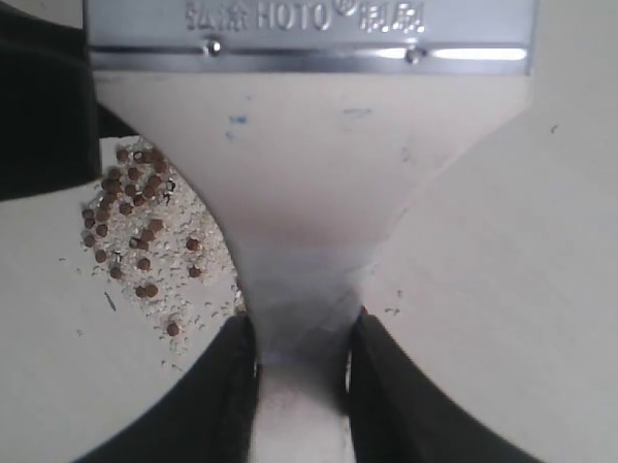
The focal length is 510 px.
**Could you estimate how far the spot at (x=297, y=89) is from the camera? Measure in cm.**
It's about 10.3 centimeters away.

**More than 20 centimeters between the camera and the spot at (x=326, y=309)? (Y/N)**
N.

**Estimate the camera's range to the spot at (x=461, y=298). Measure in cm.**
Roughly 28.2 centimeters.

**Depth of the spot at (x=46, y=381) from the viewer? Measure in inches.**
Around 14.0 inches.

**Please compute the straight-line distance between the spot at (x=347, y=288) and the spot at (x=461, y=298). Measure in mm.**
roughly 182 millimeters

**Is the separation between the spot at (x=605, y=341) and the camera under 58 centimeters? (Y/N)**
Y.

